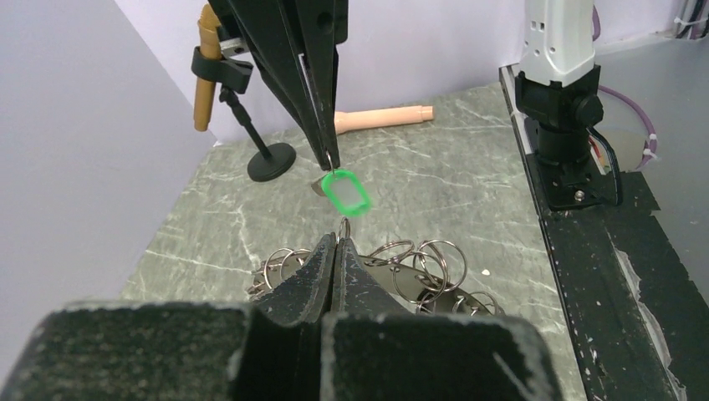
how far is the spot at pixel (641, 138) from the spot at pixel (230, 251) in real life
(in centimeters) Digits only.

65.1

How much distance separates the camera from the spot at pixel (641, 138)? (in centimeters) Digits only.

49.3

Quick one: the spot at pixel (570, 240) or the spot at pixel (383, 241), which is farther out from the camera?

spot at pixel (383, 241)

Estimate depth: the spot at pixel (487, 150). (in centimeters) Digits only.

58.3

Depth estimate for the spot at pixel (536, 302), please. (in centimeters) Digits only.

39.6

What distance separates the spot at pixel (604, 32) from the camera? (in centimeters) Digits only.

65.1

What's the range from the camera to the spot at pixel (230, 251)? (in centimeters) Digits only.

62.6

